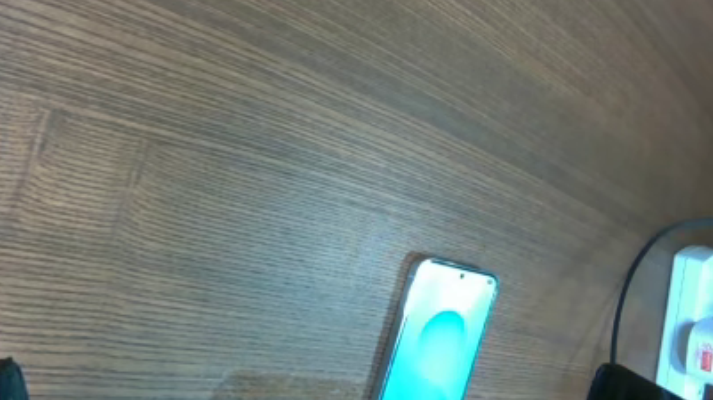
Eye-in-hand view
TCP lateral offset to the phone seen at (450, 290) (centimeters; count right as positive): 8
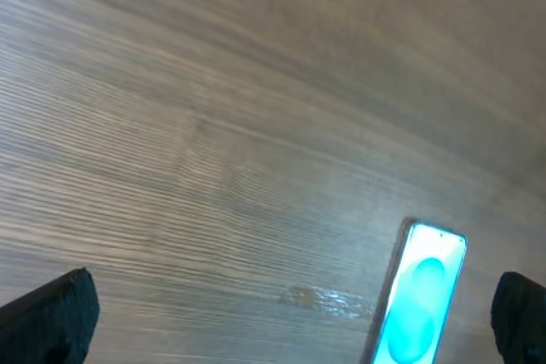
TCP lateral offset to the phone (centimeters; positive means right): 11
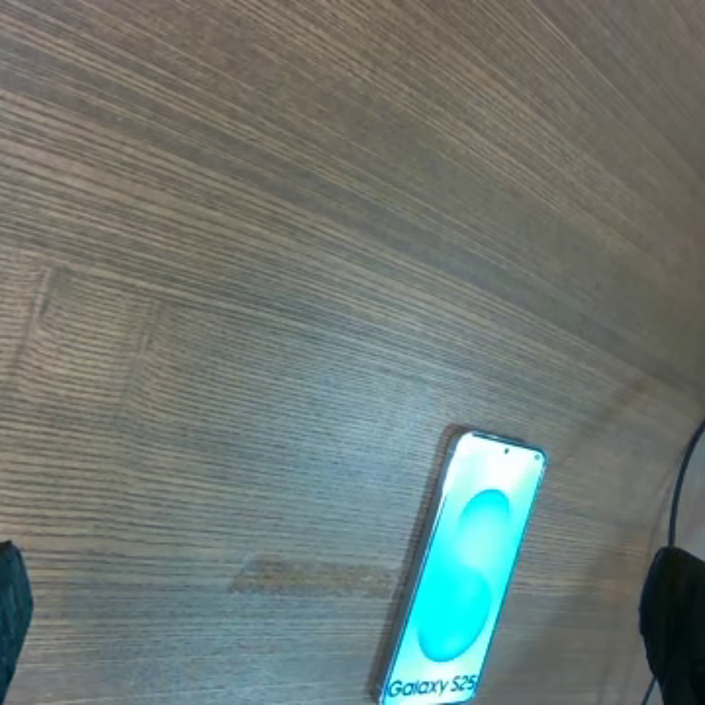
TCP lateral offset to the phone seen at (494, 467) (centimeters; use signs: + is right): 8
